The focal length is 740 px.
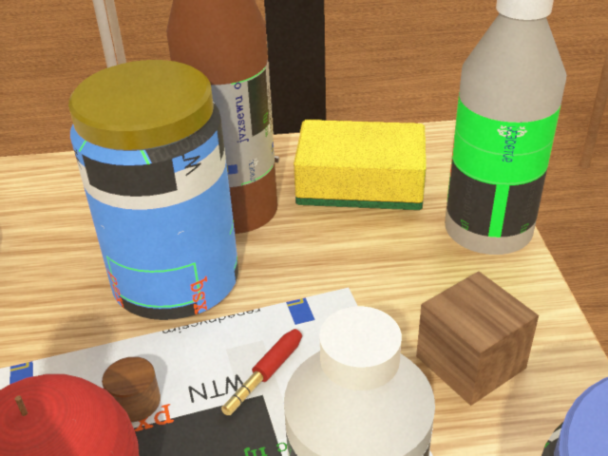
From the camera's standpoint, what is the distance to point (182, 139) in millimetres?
381

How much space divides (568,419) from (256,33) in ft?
0.981

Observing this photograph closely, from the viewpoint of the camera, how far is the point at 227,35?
1.403 ft

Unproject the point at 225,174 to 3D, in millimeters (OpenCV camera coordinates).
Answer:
(-45, -31, 423)

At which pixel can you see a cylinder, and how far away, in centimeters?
[133,387], 38.5 centimeters

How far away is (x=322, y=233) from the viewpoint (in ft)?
1.684

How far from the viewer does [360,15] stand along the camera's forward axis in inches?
108.68

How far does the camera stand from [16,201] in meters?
0.553

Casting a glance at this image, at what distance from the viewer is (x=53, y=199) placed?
1.818ft

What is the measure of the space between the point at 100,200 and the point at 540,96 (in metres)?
0.249

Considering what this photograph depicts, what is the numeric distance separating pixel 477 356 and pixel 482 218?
0.126m

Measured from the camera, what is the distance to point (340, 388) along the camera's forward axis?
27.4cm

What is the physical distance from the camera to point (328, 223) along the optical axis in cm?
52.1

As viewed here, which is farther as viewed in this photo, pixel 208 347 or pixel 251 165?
pixel 251 165

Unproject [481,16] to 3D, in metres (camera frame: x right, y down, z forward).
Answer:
(0.647, -0.772, 2.720)

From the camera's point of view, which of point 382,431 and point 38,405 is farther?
point 38,405

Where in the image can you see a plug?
(265, 368)

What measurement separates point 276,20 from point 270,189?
1485mm

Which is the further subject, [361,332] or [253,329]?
[253,329]
